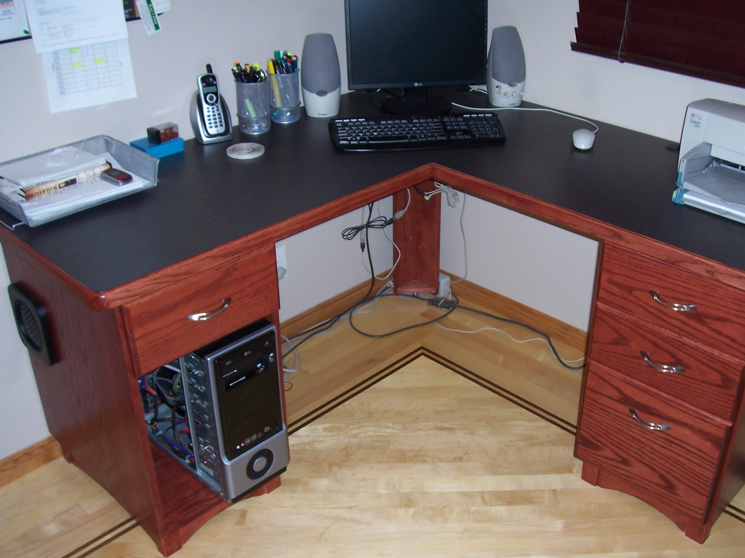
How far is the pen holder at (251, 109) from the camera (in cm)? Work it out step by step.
Edges: (252, 82), (255, 134)
Real size across the line of sight ≈ 14.1 cm
Size in pixels = sqrt((255 - 252)^2 + (134 - 82)^2) = 52 px
Focal length ≈ 810 px
Depth = focal length * real size / size in pixels = 810 * 14.1 / 52 = 219.6 cm
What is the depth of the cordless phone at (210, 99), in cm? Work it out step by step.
Edges: (207, 63), (223, 141)
Real size across the line of sight ≈ 20.7 cm
Size in pixels = sqrt((223 - 207)^2 + (141 - 63)^2) = 80 px
Depth = focal length * real size / size in pixels = 810 * 20.7 / 80 = 209.6 cm
